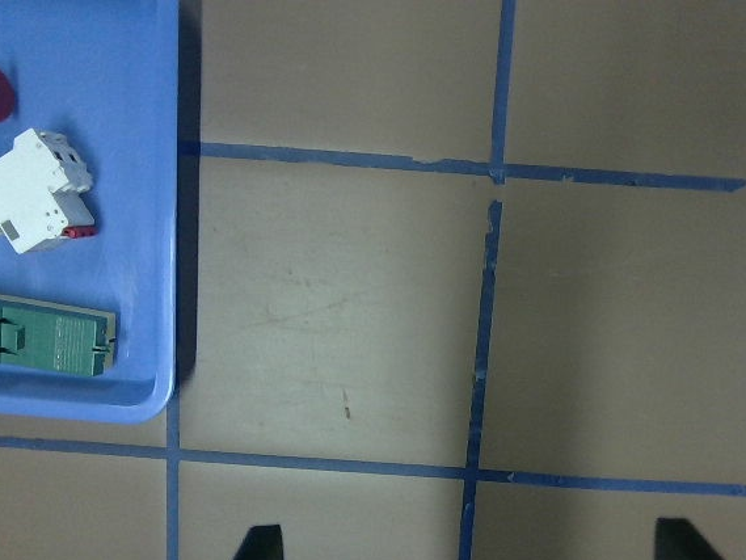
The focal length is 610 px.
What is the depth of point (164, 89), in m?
0.430
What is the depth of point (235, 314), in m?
0.467
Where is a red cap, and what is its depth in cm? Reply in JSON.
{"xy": [0, 92], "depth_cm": 43.2}
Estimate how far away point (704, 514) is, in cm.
49.1
